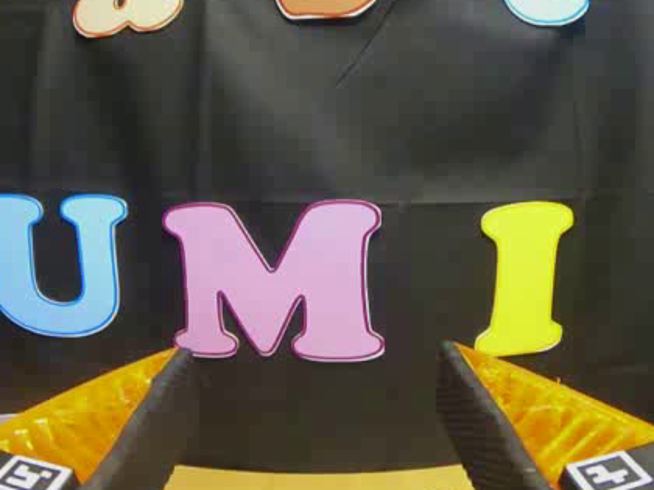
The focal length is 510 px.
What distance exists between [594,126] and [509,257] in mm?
337

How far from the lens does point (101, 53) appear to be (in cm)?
86.3

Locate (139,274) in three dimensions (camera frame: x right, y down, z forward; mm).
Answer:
(-356, 77, 917)

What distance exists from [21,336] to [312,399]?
627mm

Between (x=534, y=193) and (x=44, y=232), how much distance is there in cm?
96.1

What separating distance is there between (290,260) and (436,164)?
326mm

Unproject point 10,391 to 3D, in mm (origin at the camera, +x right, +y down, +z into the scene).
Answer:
(-717, 436, 960)

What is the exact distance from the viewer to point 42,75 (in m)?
0.86

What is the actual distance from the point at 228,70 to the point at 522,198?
24.04 inches

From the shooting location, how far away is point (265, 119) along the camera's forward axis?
2.892ft

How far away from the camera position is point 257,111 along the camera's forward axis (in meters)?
0.88

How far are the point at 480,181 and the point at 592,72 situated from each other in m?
0.35

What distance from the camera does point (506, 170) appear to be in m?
0.87

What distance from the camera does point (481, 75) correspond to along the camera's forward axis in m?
0.84

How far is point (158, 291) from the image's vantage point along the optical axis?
36.15 inches

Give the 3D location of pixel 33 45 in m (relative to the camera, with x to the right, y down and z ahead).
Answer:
(-0.635, -0.448, 0.854)

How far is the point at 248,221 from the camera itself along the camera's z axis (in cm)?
89.5

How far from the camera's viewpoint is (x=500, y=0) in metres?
0.83
